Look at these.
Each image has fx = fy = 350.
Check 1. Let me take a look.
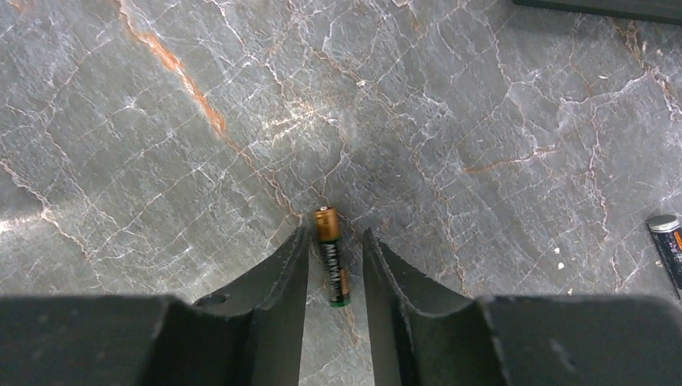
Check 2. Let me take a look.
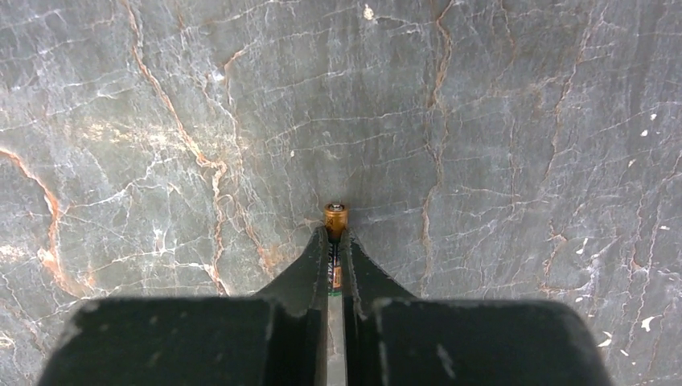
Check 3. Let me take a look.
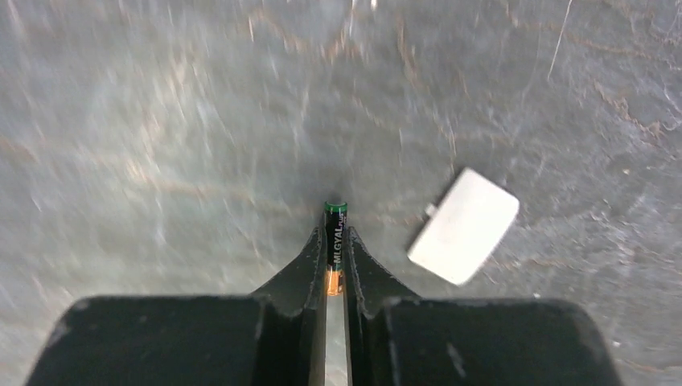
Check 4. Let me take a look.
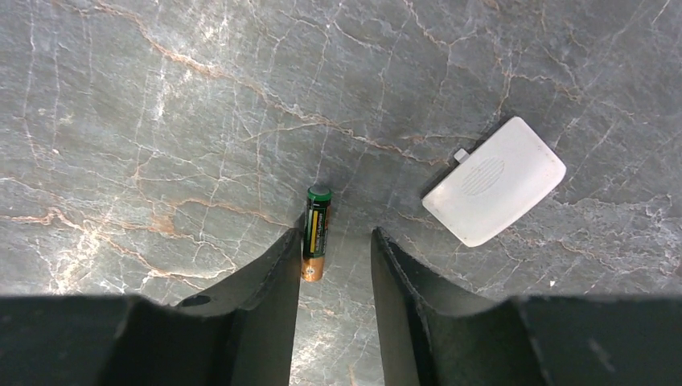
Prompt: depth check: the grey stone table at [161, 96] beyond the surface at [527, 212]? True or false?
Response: false

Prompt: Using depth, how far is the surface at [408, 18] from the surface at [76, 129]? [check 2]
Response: 12.8 cm

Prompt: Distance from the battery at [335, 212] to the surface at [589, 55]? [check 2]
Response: 11.9 cm

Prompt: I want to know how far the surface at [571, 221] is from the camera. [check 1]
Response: 15.5 cm

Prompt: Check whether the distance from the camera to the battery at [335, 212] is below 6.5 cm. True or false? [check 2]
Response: false

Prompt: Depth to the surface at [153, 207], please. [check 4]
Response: 14.7 cm

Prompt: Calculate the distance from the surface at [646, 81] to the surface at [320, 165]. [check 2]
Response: 13.9 cm

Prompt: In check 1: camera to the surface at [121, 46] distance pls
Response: 14.7 cm

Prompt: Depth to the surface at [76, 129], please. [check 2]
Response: 12.7 cm

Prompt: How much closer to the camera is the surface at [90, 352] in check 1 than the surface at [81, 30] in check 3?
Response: 8.6 cm

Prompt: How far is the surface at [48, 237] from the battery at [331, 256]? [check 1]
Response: 12.6 cm

